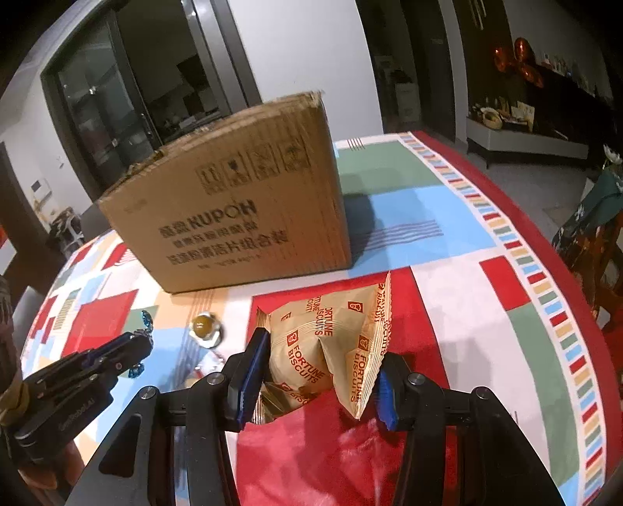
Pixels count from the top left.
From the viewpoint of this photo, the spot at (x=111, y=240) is 51.6 cm away.
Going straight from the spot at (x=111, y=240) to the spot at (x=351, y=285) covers 71.0 cm.
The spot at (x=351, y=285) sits 21.6 cm from the camera.
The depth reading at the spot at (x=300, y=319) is 10.7 cm.
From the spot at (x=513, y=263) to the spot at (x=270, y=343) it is 23.3 cm.
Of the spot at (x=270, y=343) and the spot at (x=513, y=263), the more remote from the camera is the spot at (x=513, y=263).
